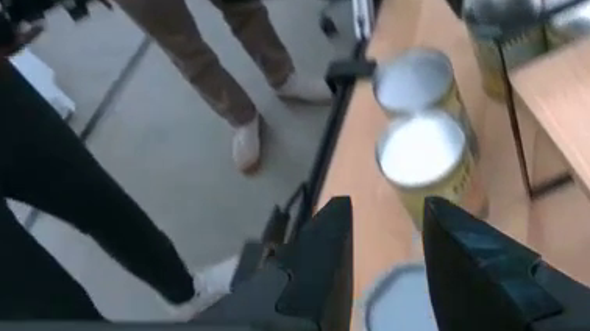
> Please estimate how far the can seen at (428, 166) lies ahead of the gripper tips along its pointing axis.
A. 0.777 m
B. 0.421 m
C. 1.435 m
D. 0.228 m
D
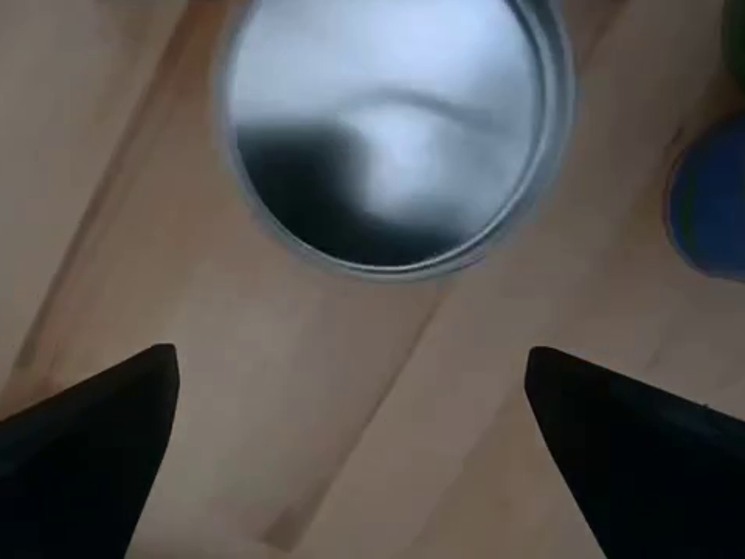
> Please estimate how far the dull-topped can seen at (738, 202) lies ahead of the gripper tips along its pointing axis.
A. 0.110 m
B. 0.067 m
B
